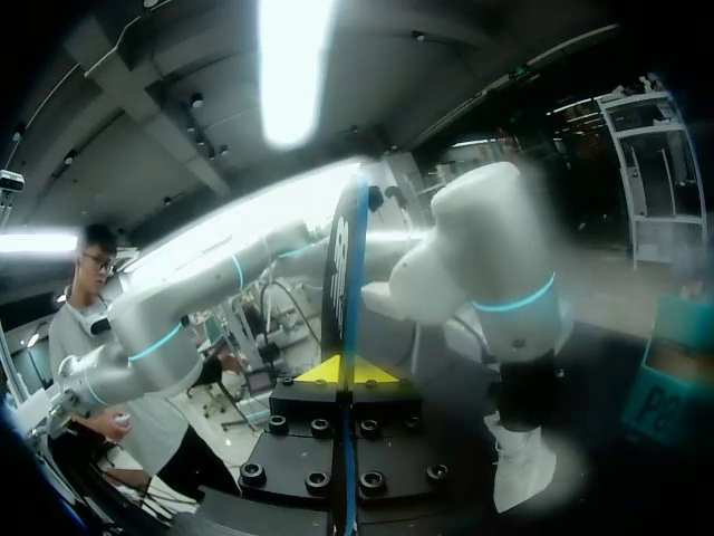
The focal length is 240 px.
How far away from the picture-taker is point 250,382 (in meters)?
1.714

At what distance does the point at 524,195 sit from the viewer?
0.138 m

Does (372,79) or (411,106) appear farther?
(411,106)

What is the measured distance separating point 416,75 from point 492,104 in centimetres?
133.3

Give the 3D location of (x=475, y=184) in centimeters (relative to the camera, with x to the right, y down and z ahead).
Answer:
(9.6, -6.4, 15.3)

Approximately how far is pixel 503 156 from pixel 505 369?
11.365 feet

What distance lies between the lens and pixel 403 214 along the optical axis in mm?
4771

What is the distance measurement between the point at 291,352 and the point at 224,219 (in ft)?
9.234

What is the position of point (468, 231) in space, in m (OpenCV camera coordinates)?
(0.095, -0.030, 0.171)

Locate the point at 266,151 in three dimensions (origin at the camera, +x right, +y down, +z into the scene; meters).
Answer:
(-1.548, -2.179, 3.780)

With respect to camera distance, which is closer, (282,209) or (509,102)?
(509,102)

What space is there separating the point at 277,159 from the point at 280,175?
383 millimetres

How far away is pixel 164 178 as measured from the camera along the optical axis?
2908mm

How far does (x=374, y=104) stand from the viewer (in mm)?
3293

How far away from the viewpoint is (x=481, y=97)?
8.227 ft

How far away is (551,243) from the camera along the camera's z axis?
140 millimetres

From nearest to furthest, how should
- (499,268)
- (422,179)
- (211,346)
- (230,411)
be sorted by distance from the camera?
(499,268) < (211,346) < (230,411) < (422,179)

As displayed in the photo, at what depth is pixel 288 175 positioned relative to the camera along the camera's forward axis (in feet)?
13.994

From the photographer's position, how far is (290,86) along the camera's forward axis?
3.869 ft

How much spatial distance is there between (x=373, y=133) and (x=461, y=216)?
17.337 ft

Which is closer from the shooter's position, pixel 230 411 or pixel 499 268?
pixel 499 268

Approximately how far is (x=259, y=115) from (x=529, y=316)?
3.618 metres

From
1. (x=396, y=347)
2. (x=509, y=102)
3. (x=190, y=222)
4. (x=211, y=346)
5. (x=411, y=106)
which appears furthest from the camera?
(x=190, y=222)
